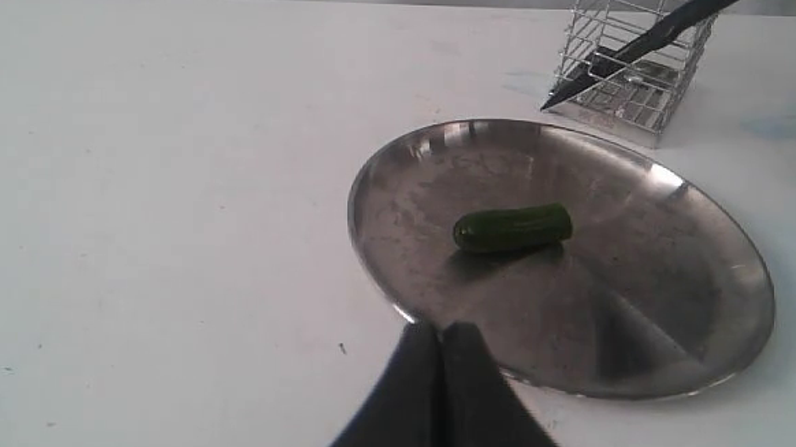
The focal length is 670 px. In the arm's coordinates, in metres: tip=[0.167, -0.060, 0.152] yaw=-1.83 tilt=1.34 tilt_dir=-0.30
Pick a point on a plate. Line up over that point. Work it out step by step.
Plate: pixel (650, 305)
Going straight down, the gripper lands: below the picture
Error right in the picture ≈ 0.155 m
Error up in the picture ≈ 0.204 m
Picture right, in the arm's axes = (cos(yaw), sin(yaw)) = (cos(-1.83), sin(-1.83)) = (-0.256, -0.967)
Picture up, in the arm's axes = (-sin(yaw), cos(yaw)) = (0.967, -0.256)
Move = error right * picture right + error up * picture up = 0.155 * (-0.256, -0.967) + 0.204 * (0.967, -0.256) = (0.158, -0.202) m
Goal = tip + move = (0.167, -0.060) + (0.158, -0.202) = (0.325, -0.262) m
Distance to move = sqrt(0.158^2 + (-0.202)^2) = 0.256 m
Lined up before the move (within 0.02 m)? 0.256 >= 0.02, so no
